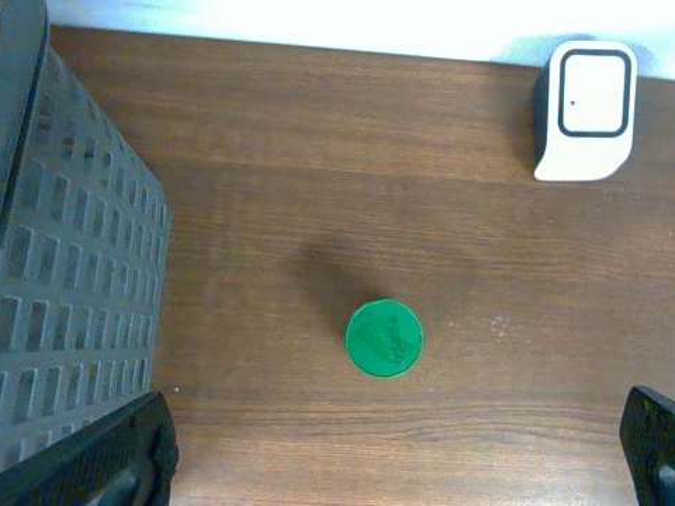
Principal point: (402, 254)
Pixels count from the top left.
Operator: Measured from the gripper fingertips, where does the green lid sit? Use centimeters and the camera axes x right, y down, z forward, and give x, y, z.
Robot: (-1.2, 3.5, 28.9)
